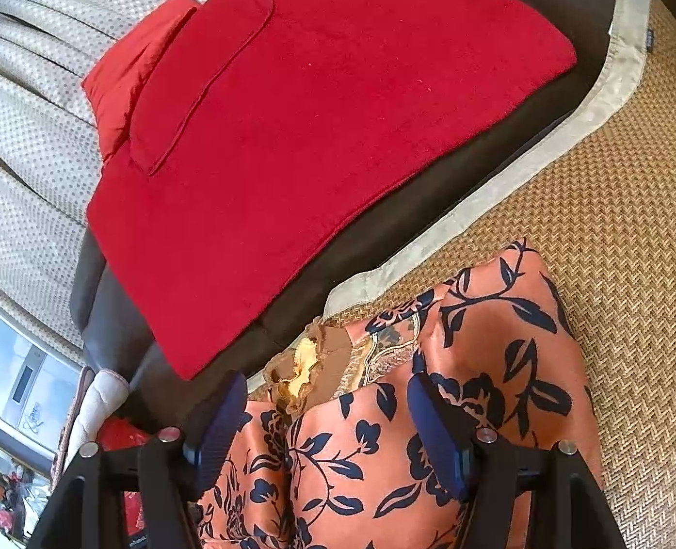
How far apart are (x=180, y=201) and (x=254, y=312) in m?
0.22

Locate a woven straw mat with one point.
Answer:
(619, 225)

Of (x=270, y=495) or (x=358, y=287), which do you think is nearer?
(x=270, y=495)

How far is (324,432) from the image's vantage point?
221mm

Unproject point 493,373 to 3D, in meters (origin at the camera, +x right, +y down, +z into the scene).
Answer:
(0.088, 0.054, 0.146)

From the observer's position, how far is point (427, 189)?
0.34 meters

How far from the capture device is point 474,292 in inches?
6.75

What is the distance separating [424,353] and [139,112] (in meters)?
0.66

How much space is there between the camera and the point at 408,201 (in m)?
0.35

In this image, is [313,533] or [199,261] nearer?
[313,533]

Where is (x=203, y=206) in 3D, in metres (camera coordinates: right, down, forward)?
(-0.207, -0.108, 0.428)

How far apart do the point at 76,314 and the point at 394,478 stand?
3.378 feet

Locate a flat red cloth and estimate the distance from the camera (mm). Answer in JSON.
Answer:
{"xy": [318, 114], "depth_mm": 343}

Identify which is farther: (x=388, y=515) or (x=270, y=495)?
(x=270, y=495)

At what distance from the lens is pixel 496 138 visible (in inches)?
11.71

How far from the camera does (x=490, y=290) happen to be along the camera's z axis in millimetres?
164

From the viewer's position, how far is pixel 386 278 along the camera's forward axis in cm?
34.5

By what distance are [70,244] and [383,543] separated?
1.14 metres

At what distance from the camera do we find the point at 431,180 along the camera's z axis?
0.34m
